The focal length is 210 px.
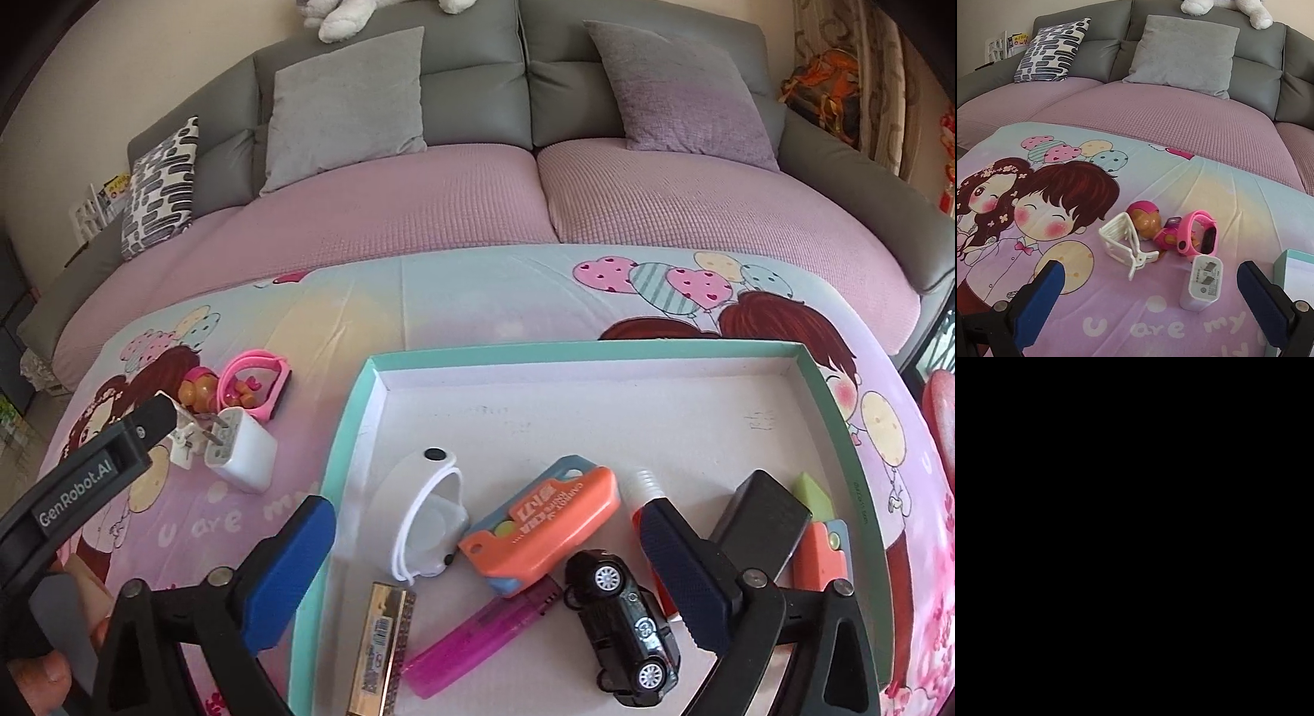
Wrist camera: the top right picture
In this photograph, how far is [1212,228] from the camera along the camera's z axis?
215 millimetres

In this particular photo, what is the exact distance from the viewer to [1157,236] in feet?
0.646

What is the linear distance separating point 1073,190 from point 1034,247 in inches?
3.73

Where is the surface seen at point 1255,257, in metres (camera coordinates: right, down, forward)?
(0.138, 0.088, 0.194)

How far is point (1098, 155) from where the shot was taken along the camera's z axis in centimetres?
33.3

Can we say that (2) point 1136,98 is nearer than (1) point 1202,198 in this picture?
No

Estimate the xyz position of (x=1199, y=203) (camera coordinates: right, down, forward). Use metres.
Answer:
(0.083, 0.032, 0.257)

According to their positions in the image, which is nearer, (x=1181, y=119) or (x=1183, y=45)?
(x=1181, y=119)

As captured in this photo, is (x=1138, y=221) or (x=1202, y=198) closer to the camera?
(x=1138, y=221)

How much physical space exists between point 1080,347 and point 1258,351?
16.3 cm

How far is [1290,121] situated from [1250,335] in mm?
891

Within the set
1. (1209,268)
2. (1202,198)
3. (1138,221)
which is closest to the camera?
(1209,268)

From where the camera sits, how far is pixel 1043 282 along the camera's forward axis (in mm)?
80

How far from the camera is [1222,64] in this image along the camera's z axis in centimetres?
65.2

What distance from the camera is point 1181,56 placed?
66.7 centimetres

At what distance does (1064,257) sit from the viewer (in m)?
0.197

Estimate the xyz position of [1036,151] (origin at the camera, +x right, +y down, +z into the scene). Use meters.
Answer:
(-0.177, -0.053, 0.340)

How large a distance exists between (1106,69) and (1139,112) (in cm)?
59.5

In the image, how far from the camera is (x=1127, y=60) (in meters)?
0.882

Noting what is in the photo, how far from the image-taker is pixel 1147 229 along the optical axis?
19.5 cm

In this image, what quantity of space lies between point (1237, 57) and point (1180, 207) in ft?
2.777

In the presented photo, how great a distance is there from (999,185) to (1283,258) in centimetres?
38.8

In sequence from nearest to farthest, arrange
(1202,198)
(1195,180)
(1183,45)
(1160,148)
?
(1202,198) < (1195,180) < (1160,148) < (1183,45)
